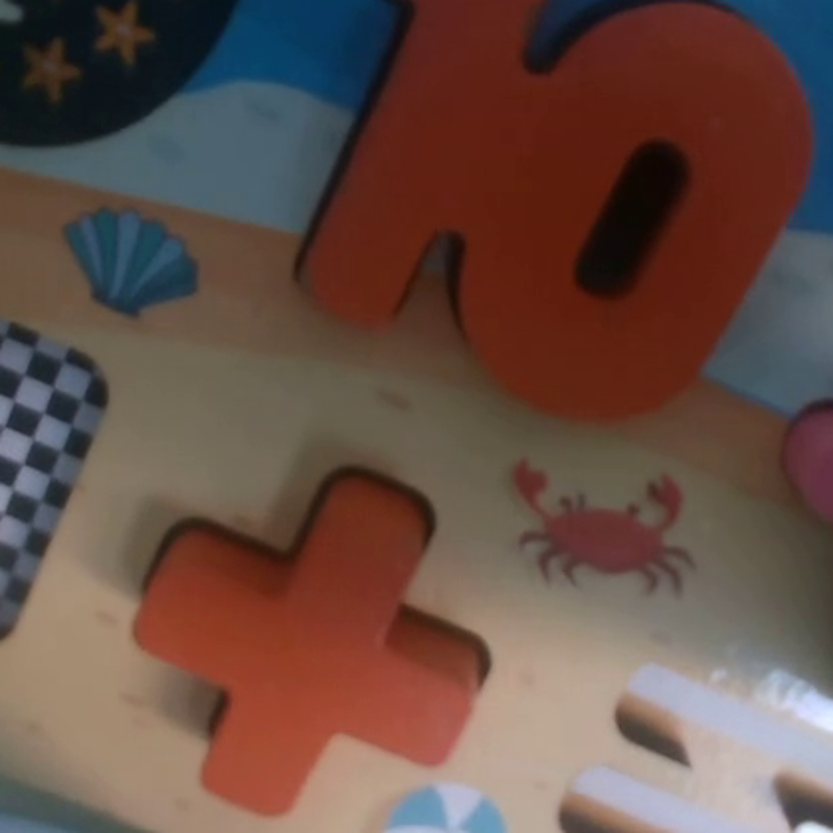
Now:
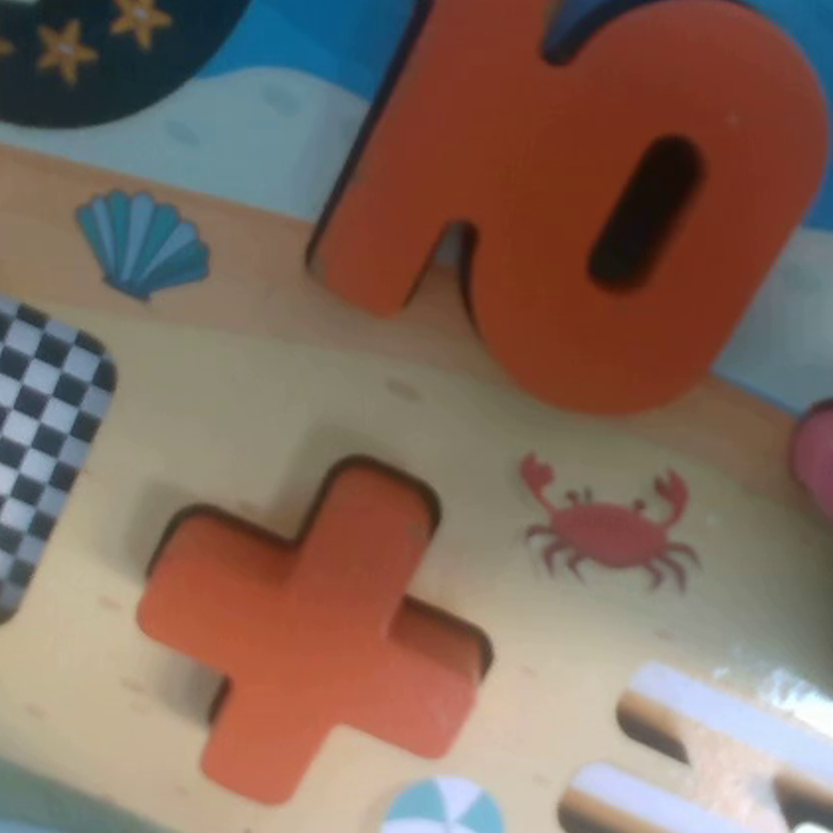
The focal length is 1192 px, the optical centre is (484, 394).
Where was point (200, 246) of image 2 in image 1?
[188, 261]
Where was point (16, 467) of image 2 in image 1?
[11, 485]
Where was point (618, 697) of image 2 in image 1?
[616, 701]
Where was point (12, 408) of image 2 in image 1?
[5, 426]
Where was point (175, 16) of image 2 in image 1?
[158, 32]
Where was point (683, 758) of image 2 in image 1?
[683, 760]
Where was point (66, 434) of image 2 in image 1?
[59, 451]
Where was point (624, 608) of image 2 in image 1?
[620, 612]
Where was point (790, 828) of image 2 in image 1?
[792, 827]
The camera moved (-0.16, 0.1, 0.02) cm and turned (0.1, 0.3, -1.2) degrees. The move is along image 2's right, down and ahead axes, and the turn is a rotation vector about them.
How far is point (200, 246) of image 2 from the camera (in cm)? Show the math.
In image 1: (188, 261)
Lens distortion: small
Without the rotation = (188, 261) rotated by (-0.1, -0.3, 1.2) degrees = (184, 257)
Disparity in x = 184 − 200 = -16 px
Pixels from centre = 184 − 484 = -300 px
Depth = (focal length × move right − pixels from centre × move ahead) / disparity = (1192 × (-0.16) − (-300) × 0.02) / (-16) = (-190.72 − (-6)) / (-16) = -184.72 / (-16) = 11.5 cm
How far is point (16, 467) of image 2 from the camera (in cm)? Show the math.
In image 1: (11, 485)
Lens distortion: small
Without the rotation = (11, 485) rotated by (-0.1, -0.3, 1.2) degrees = (2, 477)
Disparity in x = 2 − 16 = -14 px
Pixels from centre = 2 − 484 = -482 px
Depth = (focal length × move right − pixels from centre × move ahead) / disparity = (1192 × (-0.16) − (-482) × 0.02) / (-14) = (-190.72 − (-9.64)) / (-14) = -181.08 / (-14) = 12.9 cm
